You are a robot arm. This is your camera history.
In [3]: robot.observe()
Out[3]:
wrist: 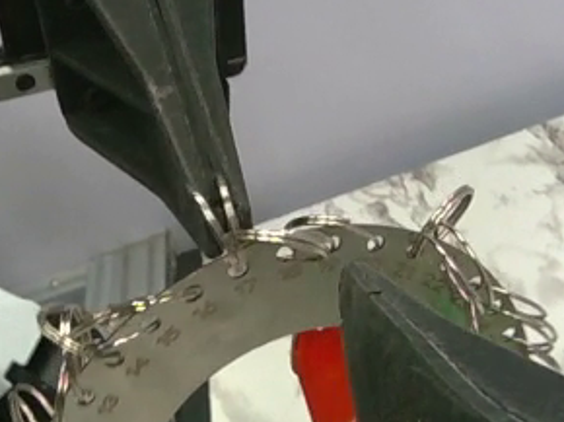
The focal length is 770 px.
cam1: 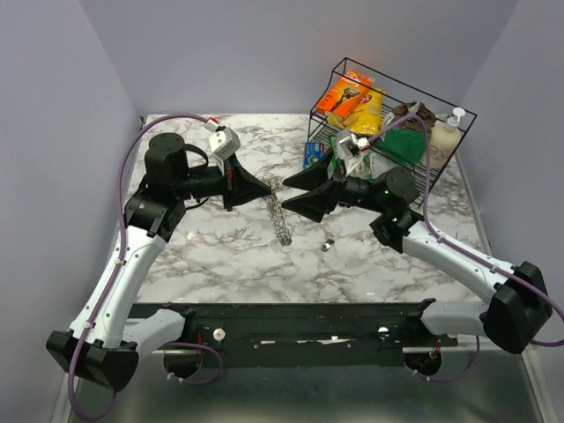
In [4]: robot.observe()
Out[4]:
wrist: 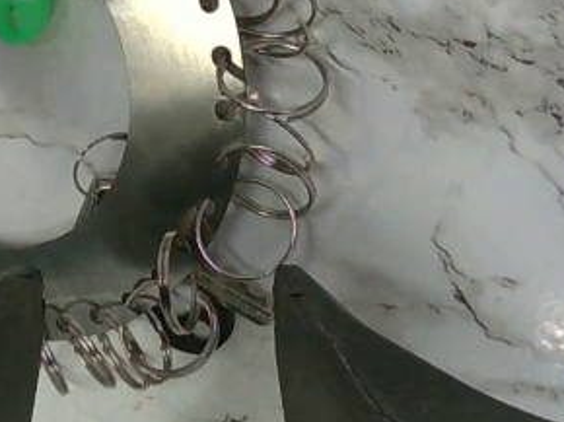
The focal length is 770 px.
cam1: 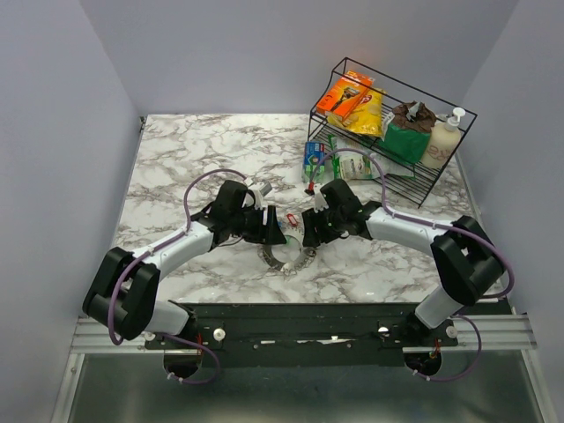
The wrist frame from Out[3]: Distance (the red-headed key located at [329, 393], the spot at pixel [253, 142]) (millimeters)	596
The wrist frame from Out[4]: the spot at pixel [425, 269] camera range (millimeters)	171
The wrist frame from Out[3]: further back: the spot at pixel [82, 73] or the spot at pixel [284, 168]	spot at pixel [284, 168]
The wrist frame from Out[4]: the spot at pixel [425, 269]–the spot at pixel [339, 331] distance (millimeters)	67
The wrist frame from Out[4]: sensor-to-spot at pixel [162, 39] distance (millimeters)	161
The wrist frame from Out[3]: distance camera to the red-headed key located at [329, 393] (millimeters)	177
